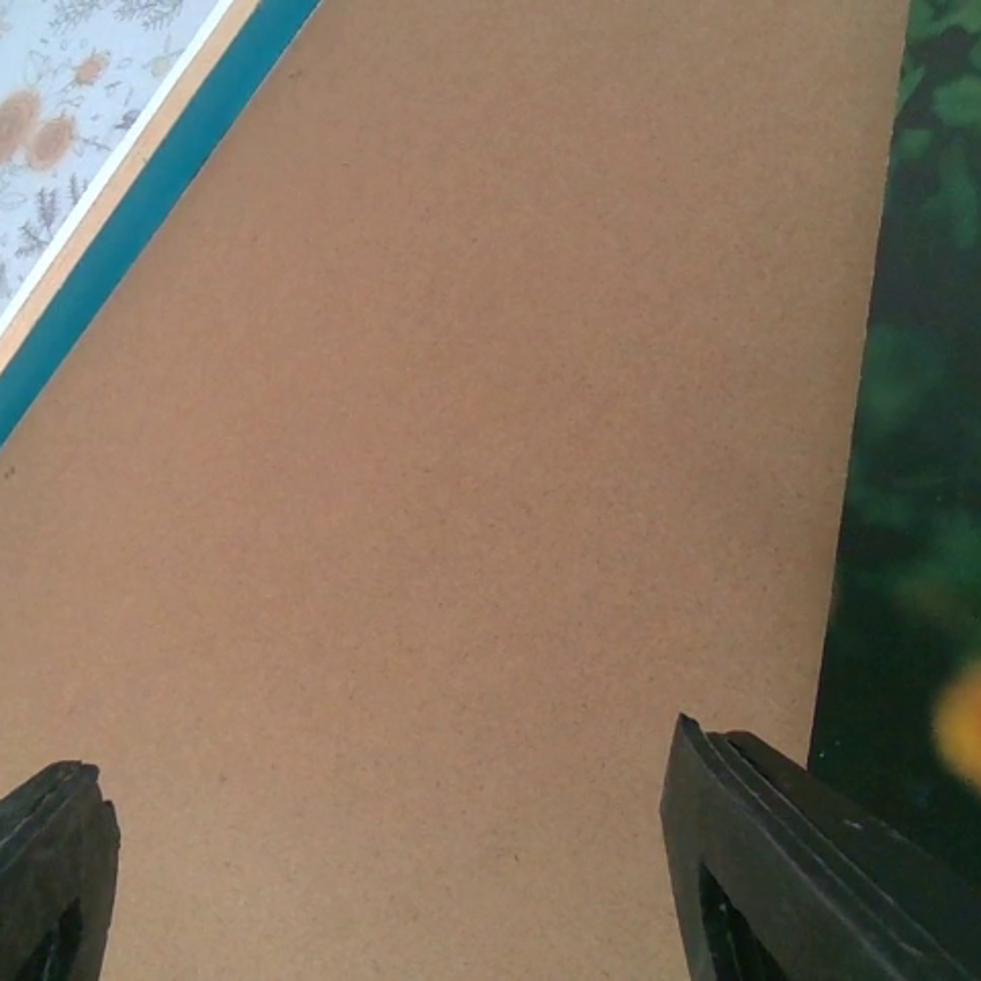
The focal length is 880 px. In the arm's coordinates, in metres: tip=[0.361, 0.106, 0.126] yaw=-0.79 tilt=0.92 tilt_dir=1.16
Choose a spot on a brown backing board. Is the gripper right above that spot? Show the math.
Brown backing board: at (393, 530)
Where the gripper would land: (625, 836)
Error right in the picture: about -0.055 m
Error up in the picture: about 0.078 m
Picture right, in the arm's axes = (cos(yaw), sin(yaw)) = (cos(-0.79), sin(-0.79)) = (0.704, -0.710)
Picture up, in the arm's axes = (-sin(yaw), cos(yaw)) = (0.710, 0.704)
Move = error right * picture right + error up * picture up = -0.055 * (0.704, -0.710) + 0.078 * (0.710, 0.704) = (0.017, 0.094) m
New position = tip + move = (0.361, 0.106) + (0.017, 0.094) = (0.378, 0.200) m
Length of the move = sqrt(0.017^2 + 0.094^2) = 0.096 m
Lined up (within 0.02 m)? 0.096 >= 0.02, so no
